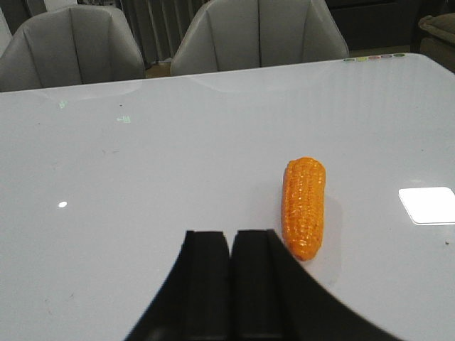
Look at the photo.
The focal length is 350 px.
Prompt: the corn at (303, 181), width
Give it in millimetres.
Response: Best guess: 39 mm.

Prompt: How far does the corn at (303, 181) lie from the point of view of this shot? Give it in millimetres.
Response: I'd estimate 364 mm.

